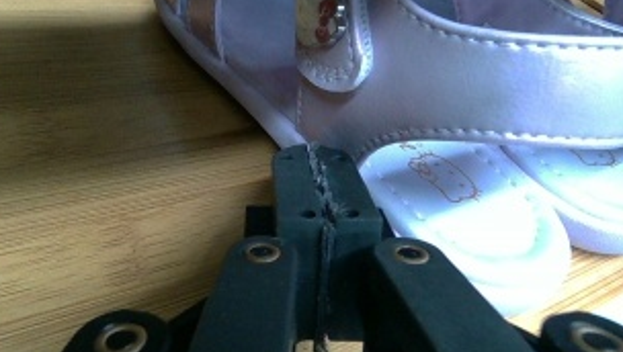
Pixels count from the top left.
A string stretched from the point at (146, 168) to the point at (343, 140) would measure 5.4 cm.
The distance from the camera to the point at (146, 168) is 11.3 cm.
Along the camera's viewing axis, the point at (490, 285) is 8.6 cm out.
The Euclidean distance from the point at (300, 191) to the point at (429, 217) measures 2.9 cm.
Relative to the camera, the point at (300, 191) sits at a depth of 8.4 cm.
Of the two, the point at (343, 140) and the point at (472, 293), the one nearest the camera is the point at (472, 293).
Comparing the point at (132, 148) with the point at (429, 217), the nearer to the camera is the point at (429, 217).
